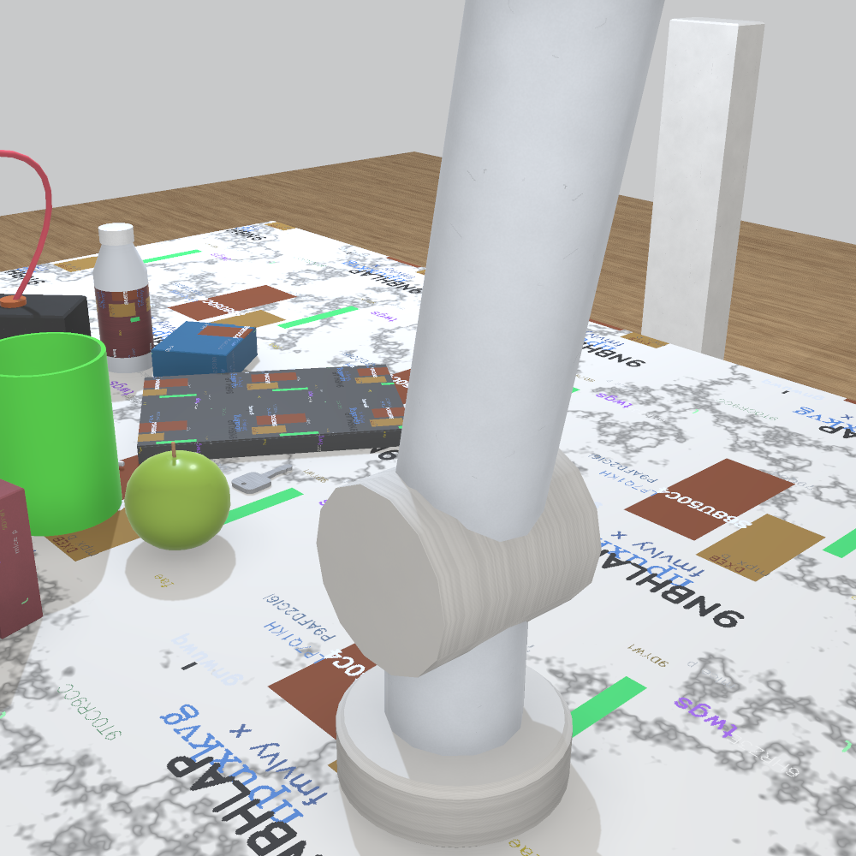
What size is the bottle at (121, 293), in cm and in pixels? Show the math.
Physical span ≈ 13.5 cm
Endpoints: (114, 224), (130, 372)
Span in the image = √((130 − 114)² + (372 − 224)²) = 149 px
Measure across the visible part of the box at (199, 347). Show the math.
Physical span ≈ 10.1 cm
Endpoints: (152, 350), (256, 344)
Span in the image = √((256 − 152)² + (350 − 344)²) = 104 px
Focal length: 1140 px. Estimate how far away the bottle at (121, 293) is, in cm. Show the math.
Distance from the camera = focal length × physical span ÷ span in the image = 1140 × 13.5 ÷ 149 = 103.3 cm
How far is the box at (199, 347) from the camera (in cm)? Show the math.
Distance from the camera = focal length × physical span ÷ span in the image = 1140 × 10.1 ÷ 104 = 110.7 cm
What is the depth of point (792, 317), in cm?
414.2
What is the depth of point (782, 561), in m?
0.75
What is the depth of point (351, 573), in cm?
49.7
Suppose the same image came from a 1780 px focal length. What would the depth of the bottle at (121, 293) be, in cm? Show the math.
Distance from the camera = focal length × physical span ÷ span in the image = 1780 × 13.5 ÷ 149 = 161.3 cm
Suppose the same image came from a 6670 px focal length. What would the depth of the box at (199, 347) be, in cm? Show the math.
Distance from the camera = focal length × physical span ÷ span in the image = 6670 × 10.1 ÷ 104 = 647.8 cm
